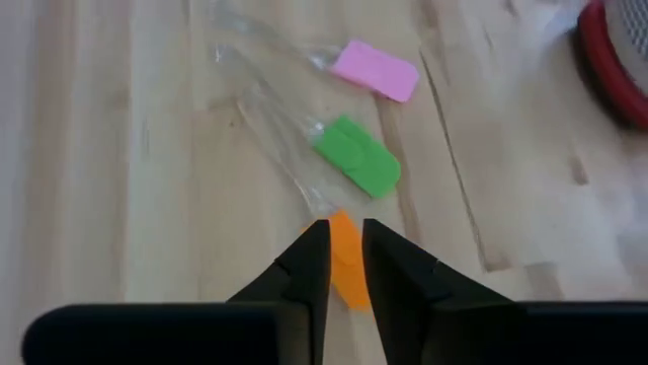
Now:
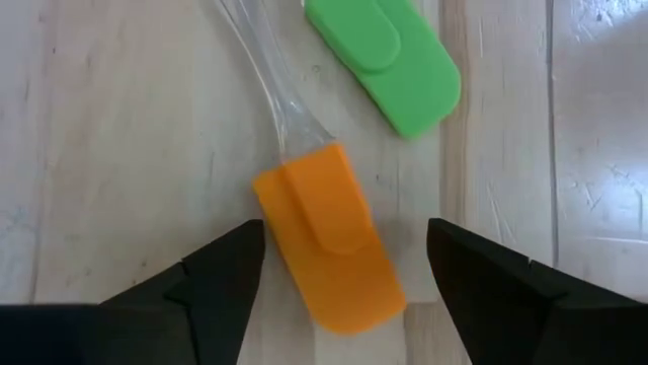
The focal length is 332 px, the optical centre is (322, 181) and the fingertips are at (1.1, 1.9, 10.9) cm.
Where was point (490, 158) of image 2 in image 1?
[427, 200]
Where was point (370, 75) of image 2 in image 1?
[350, 171]
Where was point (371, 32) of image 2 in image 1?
[347, 151]
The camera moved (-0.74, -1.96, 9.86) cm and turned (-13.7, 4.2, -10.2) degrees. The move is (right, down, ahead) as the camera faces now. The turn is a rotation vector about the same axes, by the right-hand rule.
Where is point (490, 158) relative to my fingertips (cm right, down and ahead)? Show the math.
Match in image 1: (427, 200)
Lens distortion: small
With the camera's turn undone = (427, 200) rotated by (13.7, -4.2, 10.2) degrees = (404, 137)
Disparity in x = 404 − 490 = -86 px
Pixels from centre = 404 − 322 = 82 px
Depth = (focal length × move right − pixels from centre × move ahead) / disparity = (332 × (-0.74) − 82 × 9.86) / (-86) = (-245.68 − 808.52) / (-86) = -1054.2 / (-86) = 12.3 cm
Right of the camera = (x − centre x) × depth / focal length = (490 − 322) × 12.3 / 332 = 6.2 cm
Down from the camera = (y − centre y) × depth / focal length = (158 − 181) × 12.3 / 332 = -0.9 cm
From the fingertips = (right, down, depth) − fingertips = (6.2, -0.9, 12.3) − (1.1, 1.9, 10.9) = (5.1, -2.8, 1.4) cm
Between the fingers? no
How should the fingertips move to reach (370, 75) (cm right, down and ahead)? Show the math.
Match in image 1: (350, 171)
Lens distortion: small
With the camera's turn undone = (350, 171) rotated by (13.7, -4.2, 10.2) degrees = (335, 93)
Disparity in x = 335 − 370 = -35 px
Pixels from centre = 335 − 322 = 13 px
Depth = (focal length × move right − pixels from centre × move ahead) / disparity = (332 × (-0.74) − 13 × 9.86) / (-35) = (-245.68 − 128.18) / (-35) = -373.86 / (-35) = 10.7 cm
Right of the camera = (x − centre x) × depth / focal length = (370 − 322) × 10.7 / 332 = 1.5 cm
Down from the camera = (y − centre y) × depth / focal length = (75 − 181) × 10.7 / 332 = -3.4 cm
From the fingertips = (right, down, depth) − fingertips = (1.5, -3.4, 10.7) − (1.1, 1.9, 10.9) = (0.4, -5.3, -0.2) cm
Between the fingers? no
